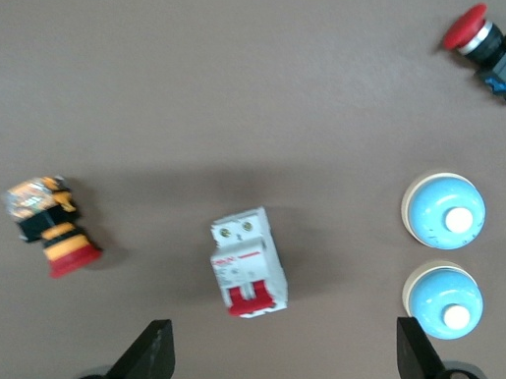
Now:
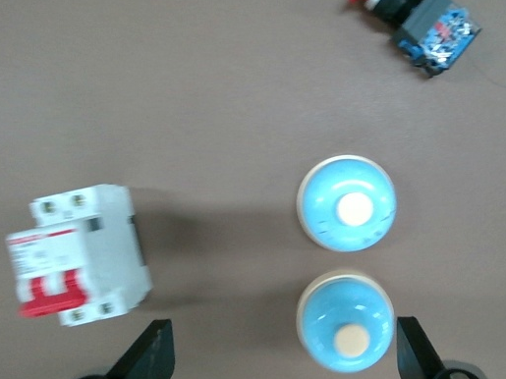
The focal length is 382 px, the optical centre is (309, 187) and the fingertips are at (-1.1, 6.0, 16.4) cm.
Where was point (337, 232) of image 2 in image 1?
[444, 237]
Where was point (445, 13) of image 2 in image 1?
out of view
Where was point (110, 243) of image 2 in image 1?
[271, 256]
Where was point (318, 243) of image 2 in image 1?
[424, 243]
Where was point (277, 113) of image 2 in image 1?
[382, 139]
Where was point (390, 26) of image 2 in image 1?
[478, 65]
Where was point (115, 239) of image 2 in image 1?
[272, 252]
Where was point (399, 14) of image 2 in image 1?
[489, 59]
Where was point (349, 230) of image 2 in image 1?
[453, 235]
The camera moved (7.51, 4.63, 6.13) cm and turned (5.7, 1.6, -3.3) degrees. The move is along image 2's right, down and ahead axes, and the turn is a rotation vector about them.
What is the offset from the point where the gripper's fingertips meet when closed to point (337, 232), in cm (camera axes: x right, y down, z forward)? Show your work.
Match in image 1: (444, 237)
Lens distortion: small
Without the rotation = (444, 237) rotated by (-5.7, -1.6, 3.3) degrees = (430, 283)
Shift in x = 430 − 337 = 93 px
Pixels from centre = 430 − 309 = 121 px
Depth = (focal length × move right − pixels from centre × move ahead) / shift = (382 × 7.51 − 121 × 6.13) / 93 = (2868.82 − 741.73) / 93 = 2127.09 / 93 = 22.9 cm
Right of the camera = (x − centre x) × depth / focal length = (337 − 309) × 22.9 / 382 = 1.7 cm
Down from the camera = (y − centre y) × depth / focal length = (232 − 187) × 22.9 / 382 = 2.7 cm
Offset = (right, down, depth) − fingertips = (1.7, 2.7, 22.9) − (-1.1, 6.0, 16.4) = (2.8, -3.3, 6.5) cm
If I closed now, would that point be between the fingertips? no
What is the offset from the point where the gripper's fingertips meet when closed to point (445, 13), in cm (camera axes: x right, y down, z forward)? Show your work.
Match in image 1: out of view, so can't triangulate
Depth ≈ 22.7 cm
Right of the camera ≈ 8.2 cm
Down from the camera ≈ -10.5 cm
Offset = (right, down, depth) − fingertips = (8.2, -10.5, 22.7) − (-1.1, 6.0, 16.4) = (9.3, -16.5, 6.3) cm
If I closed now, would that point be between the fingertips? no
